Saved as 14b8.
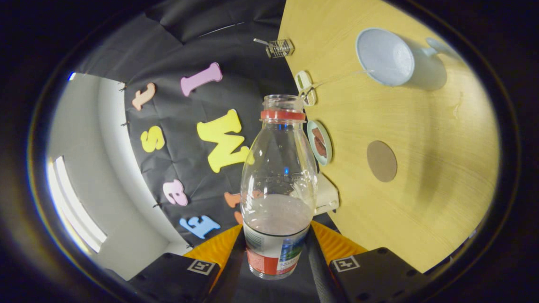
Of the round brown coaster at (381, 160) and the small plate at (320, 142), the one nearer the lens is the round brown coaster.
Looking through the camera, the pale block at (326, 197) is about 53.0 centimetres away.
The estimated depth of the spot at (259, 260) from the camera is 10.1 centimetres.
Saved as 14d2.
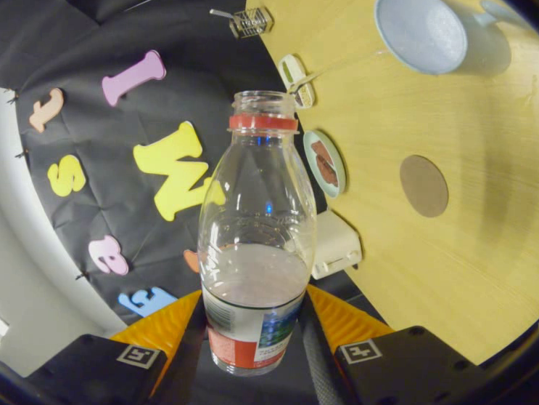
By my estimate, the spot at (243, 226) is 9.3 centimetres from the camera.
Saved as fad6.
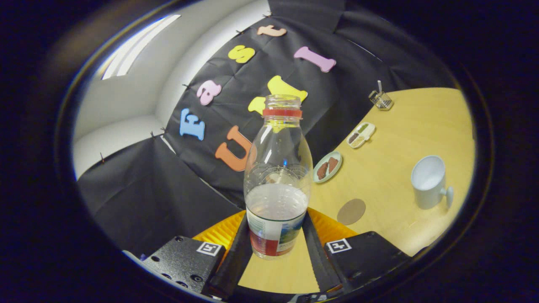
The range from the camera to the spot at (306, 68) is 74.5 centimetres.
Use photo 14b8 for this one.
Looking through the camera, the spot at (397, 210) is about 22.2 centimetres away.
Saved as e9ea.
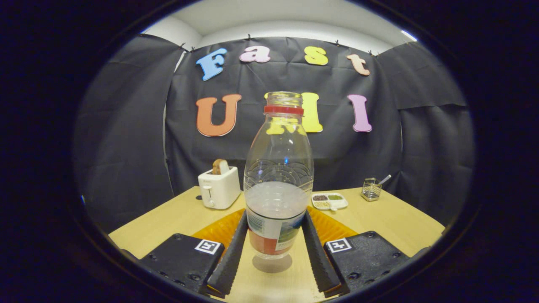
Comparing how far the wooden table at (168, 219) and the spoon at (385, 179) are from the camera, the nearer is the wooden table.
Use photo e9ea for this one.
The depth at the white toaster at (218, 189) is 46.5 centimetres.
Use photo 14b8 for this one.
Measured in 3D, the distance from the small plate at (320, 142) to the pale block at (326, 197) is 24.9 centimetres.
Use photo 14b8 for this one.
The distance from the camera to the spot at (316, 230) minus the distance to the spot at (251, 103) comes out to -71.6 centimetres.
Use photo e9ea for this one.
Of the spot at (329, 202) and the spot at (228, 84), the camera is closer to the spot at (329, 202).
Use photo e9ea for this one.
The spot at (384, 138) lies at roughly 78.5 centimetres from the camera.
